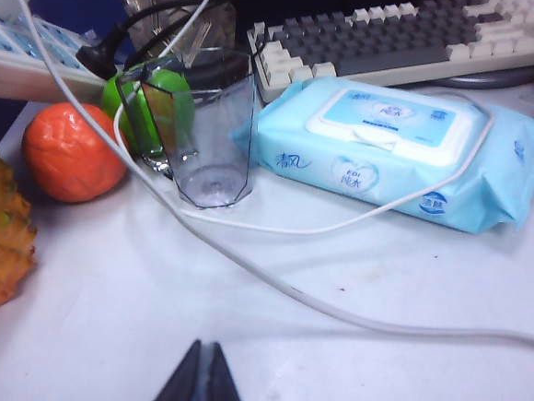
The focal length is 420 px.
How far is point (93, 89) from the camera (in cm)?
38.1
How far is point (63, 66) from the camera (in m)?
0.35
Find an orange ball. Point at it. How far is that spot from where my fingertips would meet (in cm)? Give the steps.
Where the fingertips would meet: at (206, 348), depth ≈ 9.5 cm
Orange ball: at (75, 166), depth ≈ 31.0 cm
Ahead = object depth - fingertip depth = 31.0 - 9.5 = 21.5 cm
Right of the fingertips ≈ -11.8 cm
Down from the fingertips ≈ -4.9 cm
Distance = √(ahead² + right² + down²) = √(21.5² + (-11.8)² + (-4.9)²) = 25.0 cm
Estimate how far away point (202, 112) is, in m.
0.28
